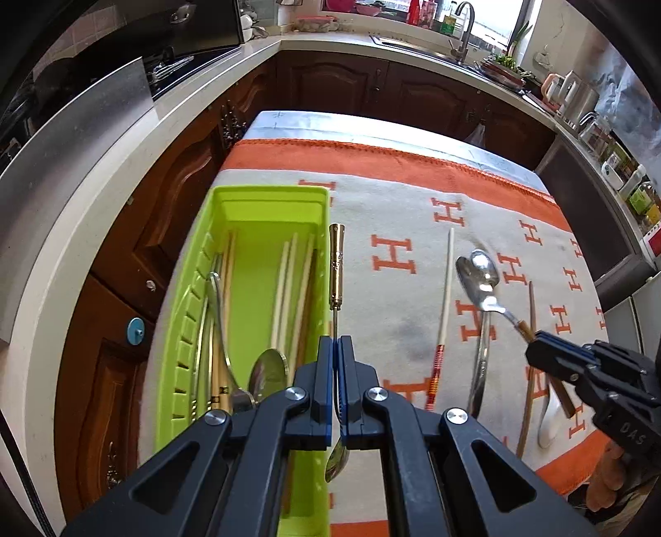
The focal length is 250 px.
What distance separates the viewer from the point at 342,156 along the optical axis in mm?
332

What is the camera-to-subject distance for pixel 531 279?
267 millimetres

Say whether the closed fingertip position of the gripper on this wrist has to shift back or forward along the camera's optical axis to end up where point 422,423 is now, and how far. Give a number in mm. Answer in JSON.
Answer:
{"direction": "back", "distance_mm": 64}

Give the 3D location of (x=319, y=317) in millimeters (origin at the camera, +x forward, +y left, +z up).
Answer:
(186, 7, -27)

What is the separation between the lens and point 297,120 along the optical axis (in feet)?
1.278

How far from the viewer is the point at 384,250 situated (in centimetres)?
25.9

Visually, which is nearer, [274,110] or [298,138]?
[298,138]

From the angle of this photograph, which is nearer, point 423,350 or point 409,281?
point 423,350

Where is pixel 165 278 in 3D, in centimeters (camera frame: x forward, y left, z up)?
(32.3, 24.5, 0.4)

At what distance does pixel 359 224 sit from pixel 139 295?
0.951ft

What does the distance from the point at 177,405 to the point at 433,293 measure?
0.250 m

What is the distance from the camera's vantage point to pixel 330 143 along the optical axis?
343 mm

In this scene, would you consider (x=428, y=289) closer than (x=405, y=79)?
Yes

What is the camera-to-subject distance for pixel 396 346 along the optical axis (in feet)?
0.697

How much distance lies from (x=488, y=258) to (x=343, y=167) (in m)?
0.222

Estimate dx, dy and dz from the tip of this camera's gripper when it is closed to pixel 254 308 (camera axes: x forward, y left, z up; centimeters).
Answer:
(8.5, 6.6, 1.0)

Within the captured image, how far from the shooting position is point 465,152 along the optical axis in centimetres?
40.7

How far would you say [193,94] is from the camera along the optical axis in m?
0.250

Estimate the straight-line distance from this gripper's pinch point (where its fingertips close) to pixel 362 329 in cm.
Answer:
9.2

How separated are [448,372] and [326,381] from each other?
16.9 centimetres

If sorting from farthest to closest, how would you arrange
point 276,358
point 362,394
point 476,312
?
point 476,312 > point 276,358 > point 362,394

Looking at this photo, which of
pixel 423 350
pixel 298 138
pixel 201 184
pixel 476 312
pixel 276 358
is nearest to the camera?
pixel 276 358

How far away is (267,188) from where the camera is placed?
22.9 centimetres

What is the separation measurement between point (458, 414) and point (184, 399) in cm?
18.6

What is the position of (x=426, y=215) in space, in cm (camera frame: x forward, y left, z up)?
(29.3, -12.1, 8.2)

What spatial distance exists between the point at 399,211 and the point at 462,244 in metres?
0.088

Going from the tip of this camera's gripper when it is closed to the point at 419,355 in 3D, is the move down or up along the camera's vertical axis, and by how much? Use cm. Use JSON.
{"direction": "down", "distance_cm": 3.2}
